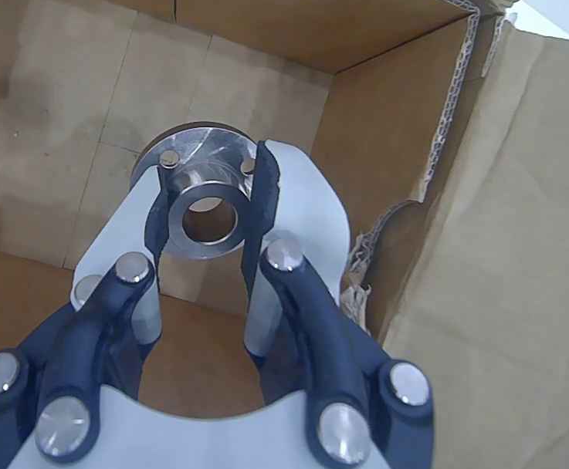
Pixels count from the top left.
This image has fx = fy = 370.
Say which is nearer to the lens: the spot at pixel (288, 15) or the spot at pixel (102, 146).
the spot at pixel (288, 15)
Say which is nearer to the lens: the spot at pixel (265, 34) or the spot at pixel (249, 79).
the spot at pixel (265, 34)
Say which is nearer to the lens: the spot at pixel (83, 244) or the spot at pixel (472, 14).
the spot at pixel (472, 14)
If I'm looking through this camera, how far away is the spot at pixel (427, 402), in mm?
77 mm
